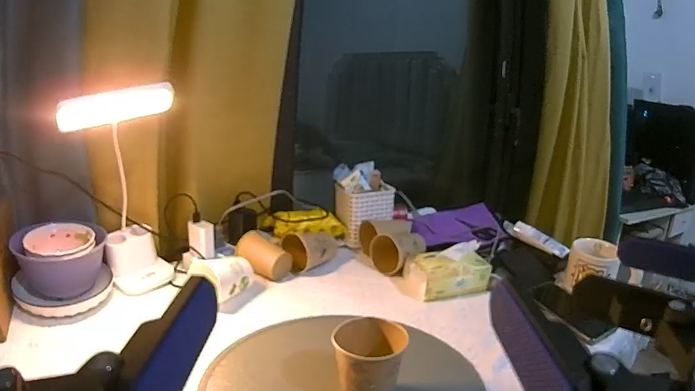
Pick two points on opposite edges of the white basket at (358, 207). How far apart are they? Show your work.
Actual size ~ 11.5 cm
Opposite edges: (336, 215), (392, 214)
Size in pixels = sqrt((392 - 336)**2 + (215 - 214)**2) = 56 px
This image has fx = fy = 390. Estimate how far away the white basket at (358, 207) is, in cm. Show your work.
Distance = focal length * actual size / size in pixels = 390 * 11.5 / 56 = 80.1 cm
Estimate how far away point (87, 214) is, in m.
0.541
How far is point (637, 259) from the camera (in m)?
0.174
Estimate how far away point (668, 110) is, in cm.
138.1
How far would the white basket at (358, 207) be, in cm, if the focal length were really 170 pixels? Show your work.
Distance = focal length * actual size / size in pixels = 170 * 11.5 / 56 = 34.9 cm
